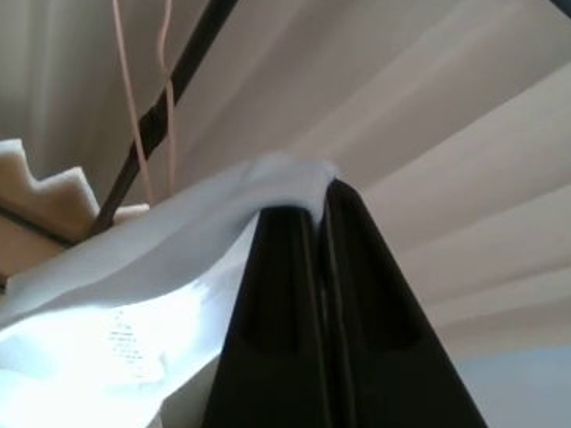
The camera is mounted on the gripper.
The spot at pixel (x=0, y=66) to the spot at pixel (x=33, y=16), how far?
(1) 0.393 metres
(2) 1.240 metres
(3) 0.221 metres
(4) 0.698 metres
3
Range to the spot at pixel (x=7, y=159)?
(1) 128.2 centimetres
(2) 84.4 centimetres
1
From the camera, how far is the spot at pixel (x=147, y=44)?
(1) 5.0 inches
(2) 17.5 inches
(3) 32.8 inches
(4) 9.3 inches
3
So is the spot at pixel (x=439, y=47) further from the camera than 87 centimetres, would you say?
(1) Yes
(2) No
2
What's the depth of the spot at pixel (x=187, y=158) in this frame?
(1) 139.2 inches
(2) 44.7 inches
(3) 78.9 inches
2
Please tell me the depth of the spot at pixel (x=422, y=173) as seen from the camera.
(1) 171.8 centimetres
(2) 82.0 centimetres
2
